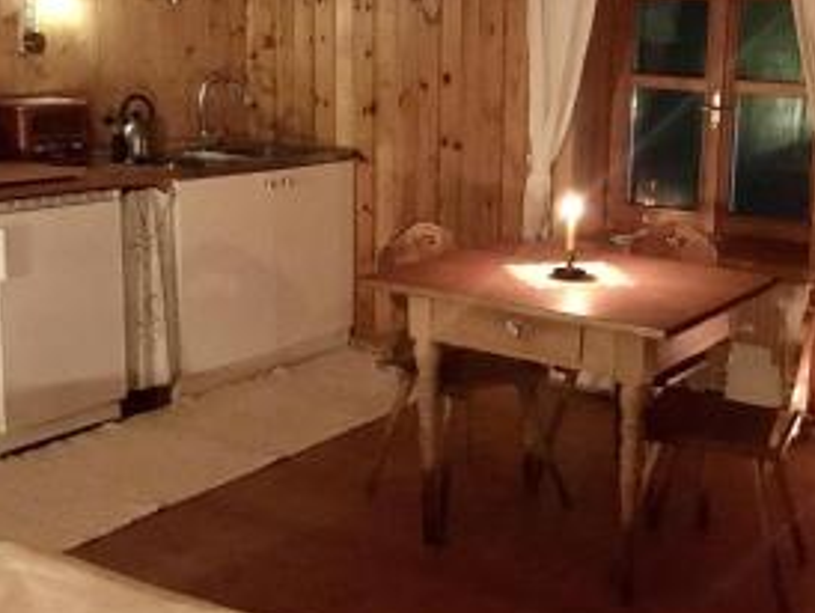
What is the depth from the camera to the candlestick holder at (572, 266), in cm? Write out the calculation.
Edge pixels: (549, 275), (594, 275)
Physical size across the line of sight ≈ 13.3 cm
Size in the image = 594 - 549 = 45 px
Focal length ≈ 1170 px
Depth = focal length * physical size / size in the image = 1170 * 13.3 / 45 = 345.8 cm
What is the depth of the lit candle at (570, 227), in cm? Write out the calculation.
Edge pixels: (571, 188), (571, 263)
Physical size across the line of sight ≈ 21.4 cm
Size in the image = 263 - 188 = 75 px
Depth = focal length * physical size / size in the image = 1170 * 21.4 / 75 = 333.8 cm
